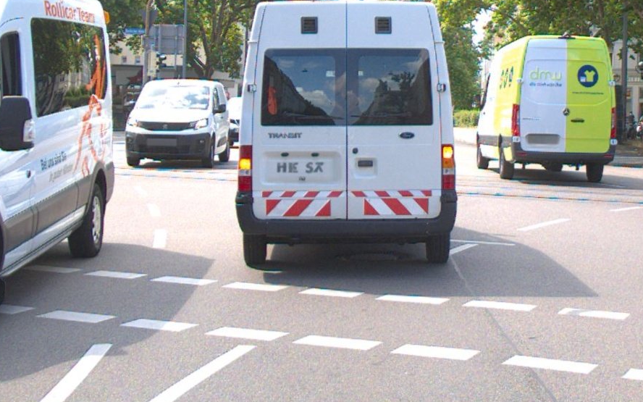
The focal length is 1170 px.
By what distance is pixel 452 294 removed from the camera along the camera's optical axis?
373 inches

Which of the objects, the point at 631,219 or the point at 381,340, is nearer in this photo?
the point at 381,340

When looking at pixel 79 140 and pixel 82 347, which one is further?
pixel 79 140

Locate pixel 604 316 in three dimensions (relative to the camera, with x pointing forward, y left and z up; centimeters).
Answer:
(828, -201, -79)

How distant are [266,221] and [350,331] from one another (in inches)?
95.6

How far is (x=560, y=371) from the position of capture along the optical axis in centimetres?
658

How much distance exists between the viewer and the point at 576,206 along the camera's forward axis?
1655 centimetres

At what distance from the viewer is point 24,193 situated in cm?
871

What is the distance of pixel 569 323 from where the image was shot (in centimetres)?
796

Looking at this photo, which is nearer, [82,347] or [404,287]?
[82,347]

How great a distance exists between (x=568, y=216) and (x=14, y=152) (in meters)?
8.49

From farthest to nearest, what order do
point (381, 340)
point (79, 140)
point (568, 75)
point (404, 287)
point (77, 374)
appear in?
point (568, 75)
point (79, 140)
point (404, 287)
point (381, 340)
point (77, 374)

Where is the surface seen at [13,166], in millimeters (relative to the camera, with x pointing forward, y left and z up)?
(8418, 2171, 239)

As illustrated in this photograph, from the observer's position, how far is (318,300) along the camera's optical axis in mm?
9005

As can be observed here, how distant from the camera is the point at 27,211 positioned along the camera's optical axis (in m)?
8.73

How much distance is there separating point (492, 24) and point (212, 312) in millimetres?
61387

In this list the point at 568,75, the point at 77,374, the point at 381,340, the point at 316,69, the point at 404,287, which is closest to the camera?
the point at 77,374

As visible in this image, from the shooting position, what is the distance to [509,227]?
541 inches

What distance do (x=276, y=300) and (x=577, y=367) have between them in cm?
293

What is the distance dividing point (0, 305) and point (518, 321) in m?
3.52

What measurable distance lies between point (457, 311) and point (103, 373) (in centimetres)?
267

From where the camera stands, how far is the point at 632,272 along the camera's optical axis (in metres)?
10.4

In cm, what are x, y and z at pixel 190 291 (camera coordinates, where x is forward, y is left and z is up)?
(954, 104, -68)
